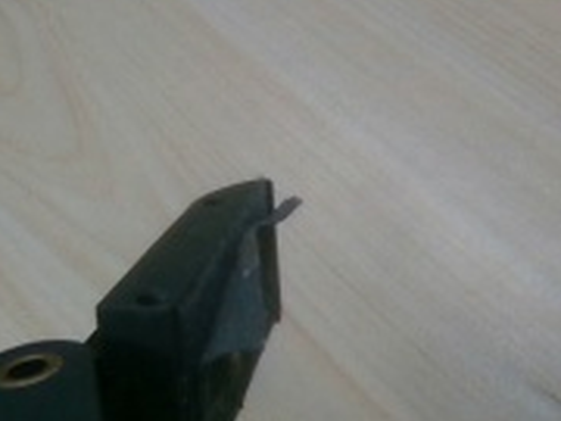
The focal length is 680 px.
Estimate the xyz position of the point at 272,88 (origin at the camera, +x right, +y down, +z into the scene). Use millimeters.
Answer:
(-1, -30, 171)

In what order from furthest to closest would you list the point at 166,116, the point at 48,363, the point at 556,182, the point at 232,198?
the point at 166,116, the point at 556,182, the point at 232,198, the point at 48,363

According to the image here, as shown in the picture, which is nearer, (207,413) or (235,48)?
(207,413)

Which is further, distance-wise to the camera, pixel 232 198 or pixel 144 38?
pixel 144 38

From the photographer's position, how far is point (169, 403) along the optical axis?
0.070 meters

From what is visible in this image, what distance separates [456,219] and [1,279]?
100mm

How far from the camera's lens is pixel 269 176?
0.522 feet

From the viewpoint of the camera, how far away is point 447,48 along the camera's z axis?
0.534 ft

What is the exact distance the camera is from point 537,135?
14.5cm

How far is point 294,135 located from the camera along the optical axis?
6.40 inches

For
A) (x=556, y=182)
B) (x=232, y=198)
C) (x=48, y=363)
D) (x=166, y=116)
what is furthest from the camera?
(x=166, y=116)

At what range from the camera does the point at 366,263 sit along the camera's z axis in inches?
5.63

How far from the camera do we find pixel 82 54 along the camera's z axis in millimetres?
191

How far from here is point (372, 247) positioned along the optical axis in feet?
0.473

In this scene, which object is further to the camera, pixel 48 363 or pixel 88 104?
pixel 88 104

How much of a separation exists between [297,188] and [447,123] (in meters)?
0.038

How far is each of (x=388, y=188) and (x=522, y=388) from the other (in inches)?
2.03

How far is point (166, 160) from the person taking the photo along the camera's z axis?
6.64 inches

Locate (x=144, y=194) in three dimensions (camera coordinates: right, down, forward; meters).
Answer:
(-0.030, -0.004, 0.166)

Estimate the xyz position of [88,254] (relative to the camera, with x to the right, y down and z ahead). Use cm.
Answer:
(-4.1, 0.9, 16.2)

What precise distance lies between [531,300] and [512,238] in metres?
0.014

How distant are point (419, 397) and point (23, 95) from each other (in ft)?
0.419
